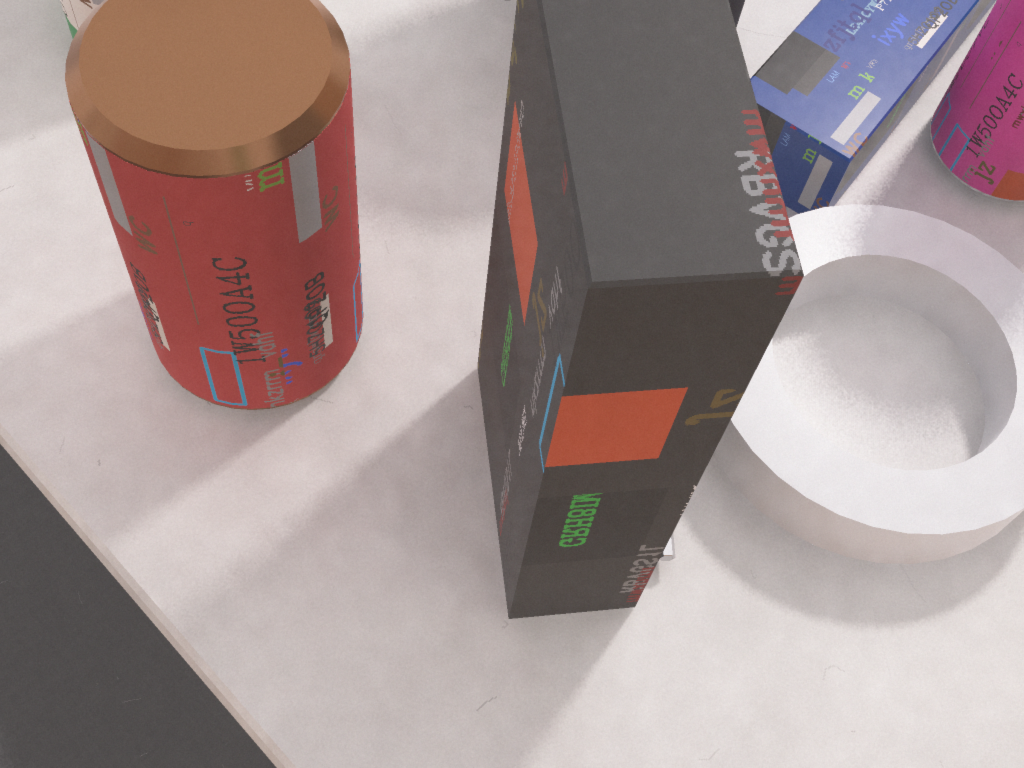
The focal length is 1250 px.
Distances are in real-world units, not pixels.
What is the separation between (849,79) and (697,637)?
19.4 centimetres

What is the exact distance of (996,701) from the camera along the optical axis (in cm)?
35.7

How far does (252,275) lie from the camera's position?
316 millimetres

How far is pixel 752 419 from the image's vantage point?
0.37 m

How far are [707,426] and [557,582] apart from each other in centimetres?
9.2

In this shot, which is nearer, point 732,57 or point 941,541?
point 732,57

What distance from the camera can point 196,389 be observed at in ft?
1.23

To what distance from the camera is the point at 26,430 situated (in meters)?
0.37

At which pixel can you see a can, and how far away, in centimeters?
[228,186], 28.3 centimeters

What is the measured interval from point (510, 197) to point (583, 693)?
0.14m

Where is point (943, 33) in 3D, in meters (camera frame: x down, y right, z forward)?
(-0.122, 0.150, 0.432)

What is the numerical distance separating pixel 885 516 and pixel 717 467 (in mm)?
54

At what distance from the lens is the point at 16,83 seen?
0.44 m

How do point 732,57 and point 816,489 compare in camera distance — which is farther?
point 816,489

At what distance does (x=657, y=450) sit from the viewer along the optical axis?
10.45 inches

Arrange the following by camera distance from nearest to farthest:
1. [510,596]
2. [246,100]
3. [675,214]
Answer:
1. [675,214]
2. [246,100]
3. [510,596]

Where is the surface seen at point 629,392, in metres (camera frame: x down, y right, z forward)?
(0.002, 0.023, 0.240)

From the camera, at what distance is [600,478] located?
0.28m
